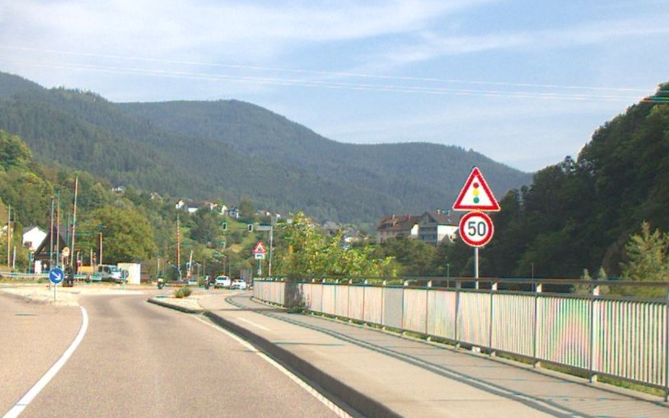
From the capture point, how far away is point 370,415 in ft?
46.0

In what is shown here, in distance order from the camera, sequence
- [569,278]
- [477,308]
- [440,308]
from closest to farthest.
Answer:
1. [569,278]
2. [477,308]
3. [440,308]

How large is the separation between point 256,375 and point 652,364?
245 inches

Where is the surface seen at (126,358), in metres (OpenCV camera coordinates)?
(-3.47, 2.37, 21.94)

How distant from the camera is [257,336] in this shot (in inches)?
1143

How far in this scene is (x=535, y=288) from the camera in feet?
63.0

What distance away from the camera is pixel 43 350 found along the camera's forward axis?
23379 millimetres

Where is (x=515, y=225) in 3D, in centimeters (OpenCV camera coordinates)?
(314, 28, 2371)

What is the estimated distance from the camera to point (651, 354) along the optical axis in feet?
49.0

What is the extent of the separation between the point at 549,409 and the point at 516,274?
7180 millimetres

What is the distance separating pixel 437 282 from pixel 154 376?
28.2 feet

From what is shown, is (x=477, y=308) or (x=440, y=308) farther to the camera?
(x=440, y=308)

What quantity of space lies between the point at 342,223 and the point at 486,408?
34064 mm

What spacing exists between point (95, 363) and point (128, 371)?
5.82 ft

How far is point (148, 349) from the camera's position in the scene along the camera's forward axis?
24366 millimetres

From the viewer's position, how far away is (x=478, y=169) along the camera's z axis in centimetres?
2381

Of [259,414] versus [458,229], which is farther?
[458,229]

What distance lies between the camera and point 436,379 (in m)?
16.3

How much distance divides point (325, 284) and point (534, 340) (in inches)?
832

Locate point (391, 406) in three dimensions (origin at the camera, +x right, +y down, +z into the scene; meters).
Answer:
(0.57, 1.88, 13.34)

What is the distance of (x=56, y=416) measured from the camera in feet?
42.8

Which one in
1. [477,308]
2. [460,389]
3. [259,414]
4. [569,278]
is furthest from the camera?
[477,308]

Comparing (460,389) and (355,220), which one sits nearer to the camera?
(460,389)
